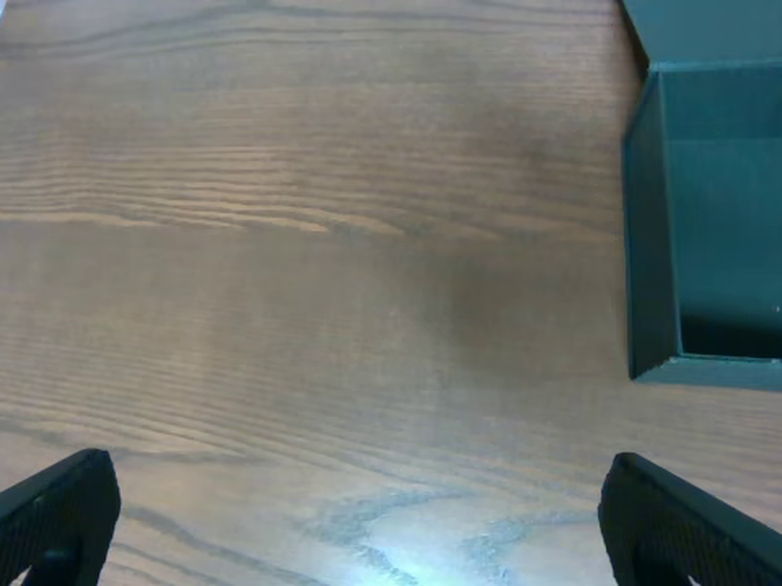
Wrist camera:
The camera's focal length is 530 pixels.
Q1. Is the box near x=746, y=147 found on the right side of the jaws from the camera's view?
A1. Yes

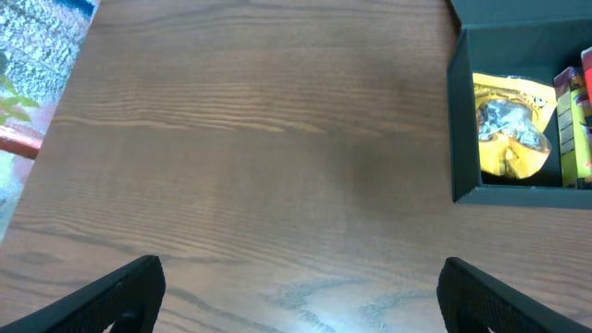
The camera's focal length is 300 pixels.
Q2. Is the yellow candy bag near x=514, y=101 found on the right side of the jaws from the camera's view?
A2. Yes

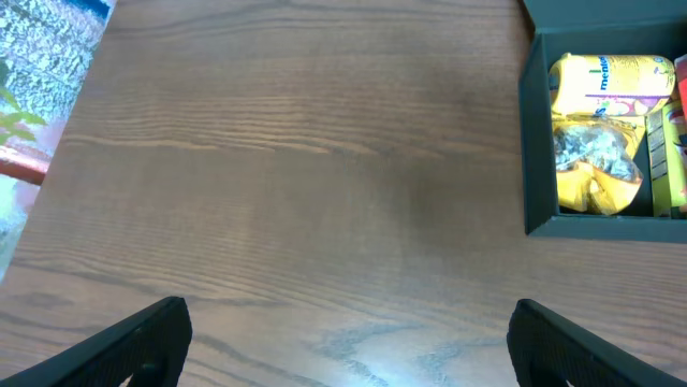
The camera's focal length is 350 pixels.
Q3. Is the box near x=620, y=27 found on the right side of the jaws from the camera's view?
A3. Yes

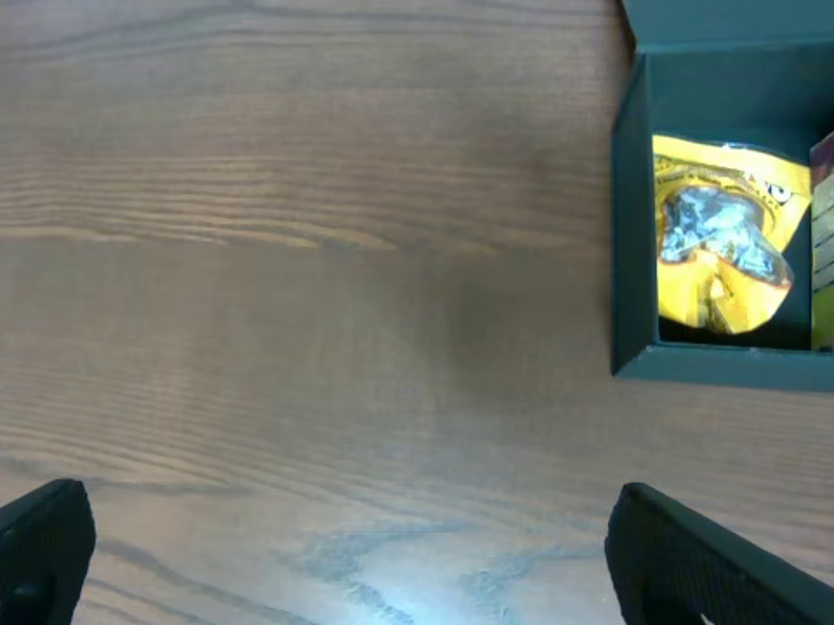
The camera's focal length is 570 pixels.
Q4. Is the yellow candy bag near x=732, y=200 found on the right side of the jaws from the camera's view?
A4. Yes

